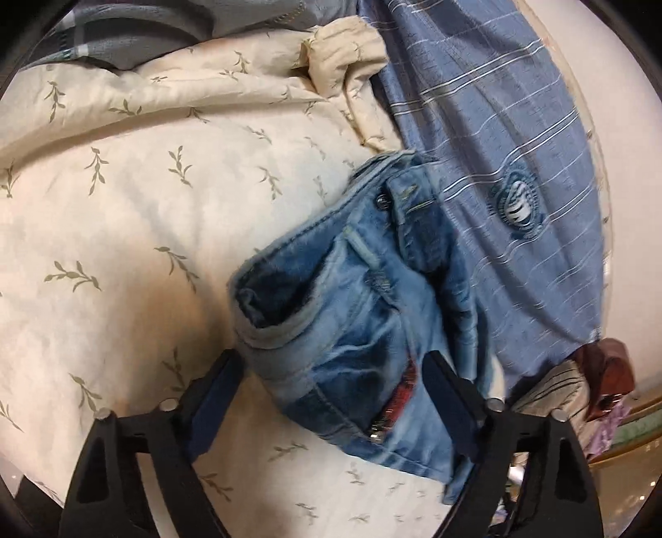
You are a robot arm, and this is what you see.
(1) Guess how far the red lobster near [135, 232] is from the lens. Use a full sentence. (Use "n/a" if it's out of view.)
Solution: n/a
